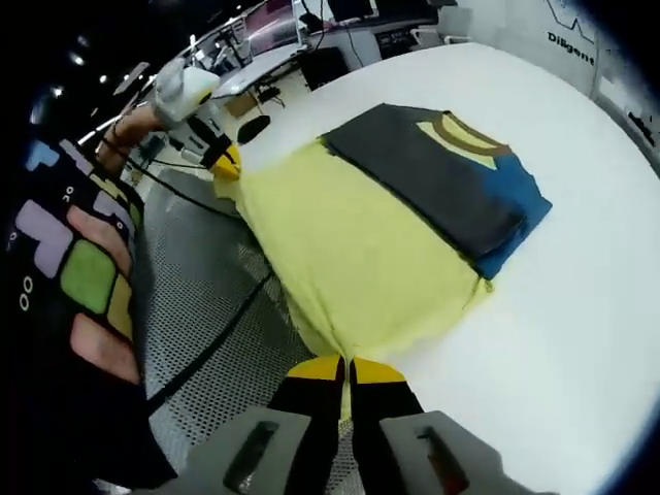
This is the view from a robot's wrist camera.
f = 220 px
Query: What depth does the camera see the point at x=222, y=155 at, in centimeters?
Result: 24.9
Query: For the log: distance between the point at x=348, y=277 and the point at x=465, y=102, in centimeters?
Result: 40.9
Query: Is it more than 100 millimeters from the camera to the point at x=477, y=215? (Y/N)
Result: Y.
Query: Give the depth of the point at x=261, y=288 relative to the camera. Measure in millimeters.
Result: 250
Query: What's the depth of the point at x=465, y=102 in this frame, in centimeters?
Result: 29.5
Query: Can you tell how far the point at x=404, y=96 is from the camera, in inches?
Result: 13.6
